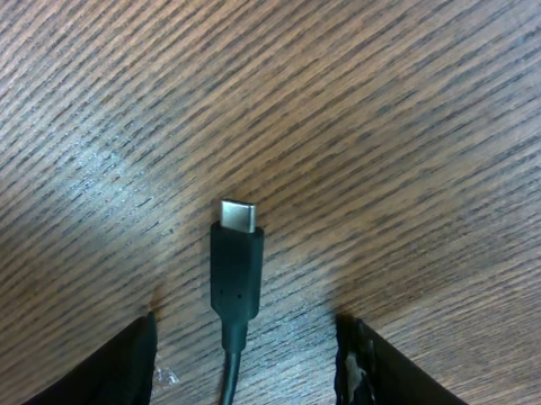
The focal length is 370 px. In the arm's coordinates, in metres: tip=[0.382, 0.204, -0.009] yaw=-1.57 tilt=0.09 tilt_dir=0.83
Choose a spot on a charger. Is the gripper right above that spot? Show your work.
Charger: at (237, 270)
Where the gripper would land: (249, 333)
Error right in the picture ≈ -0.003 m
Error up in the picture ≈ 0.020 m
Picture right, in the arm's axes = (cos(yaw), sin(yaw)) = (cos(-1.57), sin(-1.57)) = (0.001, -1.000)
Picture up, in the arm's axes = (-sin(yaw), cos(yaw)) = (1.000, 0.001)
Move = error right × picture right + error up × picture up = -0.003 × (0.001, -1.000) + 0.020 × (1.000, 0.001) = (0.020, 0.003) m
Target = tip + move = (0.382, 0.204) + (0.020, 0.003) = (0.402, 0.207) m
Length of the move = √(0.020² + 0.003²) = 0.02022 m
Lined up (within 0.02 m)? 0.02022 ≥ 0.02, so no
